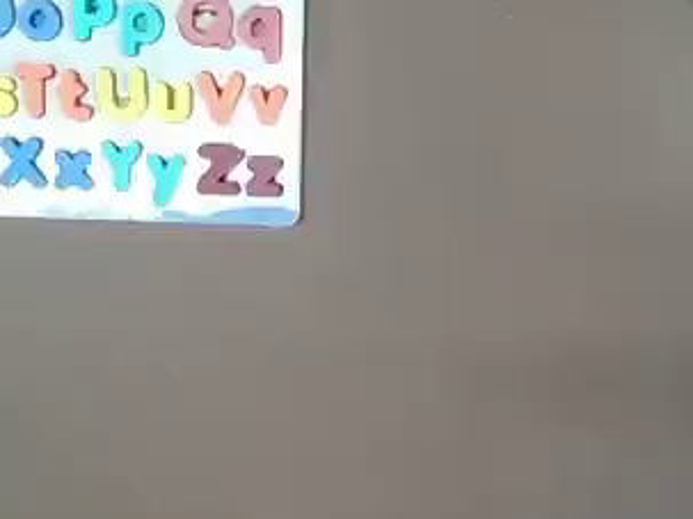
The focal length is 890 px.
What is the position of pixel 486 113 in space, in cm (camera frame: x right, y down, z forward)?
(9.0, -9.3, 57.6)

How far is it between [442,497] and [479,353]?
0.11m

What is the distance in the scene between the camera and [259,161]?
23.11 inches

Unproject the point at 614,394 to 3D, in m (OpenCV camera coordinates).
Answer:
(0.182, 0.092, 0.588)

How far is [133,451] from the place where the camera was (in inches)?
24.36

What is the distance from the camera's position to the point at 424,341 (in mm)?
594

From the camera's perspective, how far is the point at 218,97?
23.04 inches

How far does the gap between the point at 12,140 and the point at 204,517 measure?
0.28m

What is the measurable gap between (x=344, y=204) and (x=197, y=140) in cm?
10.2

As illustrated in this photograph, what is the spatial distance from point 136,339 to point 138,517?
129 mm

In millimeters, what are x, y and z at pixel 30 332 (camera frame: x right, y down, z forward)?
(-214, 51, 615)

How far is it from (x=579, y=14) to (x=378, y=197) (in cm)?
17.1

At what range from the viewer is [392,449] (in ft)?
1.98

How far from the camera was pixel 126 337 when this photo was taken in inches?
24.03

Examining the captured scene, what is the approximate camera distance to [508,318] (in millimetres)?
588

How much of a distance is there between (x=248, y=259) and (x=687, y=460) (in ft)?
1.08

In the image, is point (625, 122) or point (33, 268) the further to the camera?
point (33, 268)

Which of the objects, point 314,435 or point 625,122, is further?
point 314,435

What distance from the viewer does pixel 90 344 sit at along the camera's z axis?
613 millimetres

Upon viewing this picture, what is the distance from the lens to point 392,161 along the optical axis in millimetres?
584
